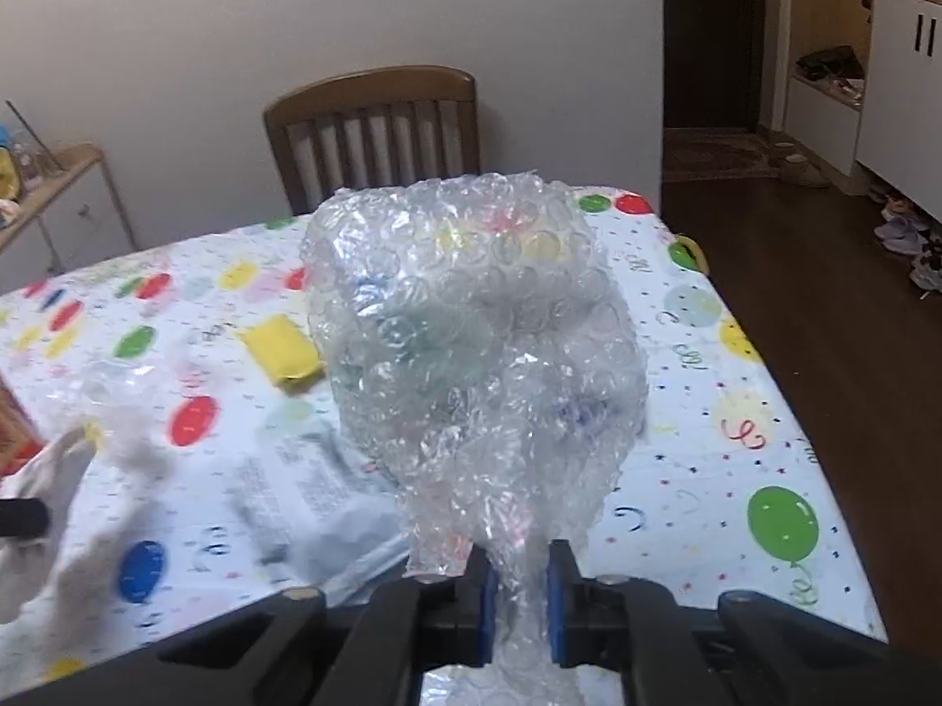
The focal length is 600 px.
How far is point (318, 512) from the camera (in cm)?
26.3
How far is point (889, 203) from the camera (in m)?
2.020
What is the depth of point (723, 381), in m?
0.373
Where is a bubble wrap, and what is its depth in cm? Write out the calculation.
Pixel: (472, 326)
Endpoints: (391, 474), (645, 393)
Size in pixels = √((645 − 391)² + (474 − 393)²) = 267 px
True size ≈ 6.8 cm
Depth = focal length × true size ÷ size in pixels = 600 × 6.8 ÷ 267 = 15.3 cm
